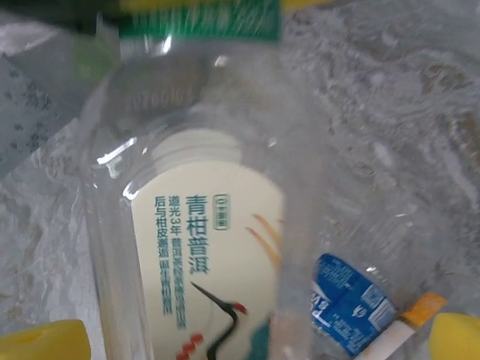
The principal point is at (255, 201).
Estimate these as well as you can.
where's the cream crane label relative to the fingertips? xyz in metres, axes x right, y down, z forward
Answer:
-0.012, -0.024, -0.020
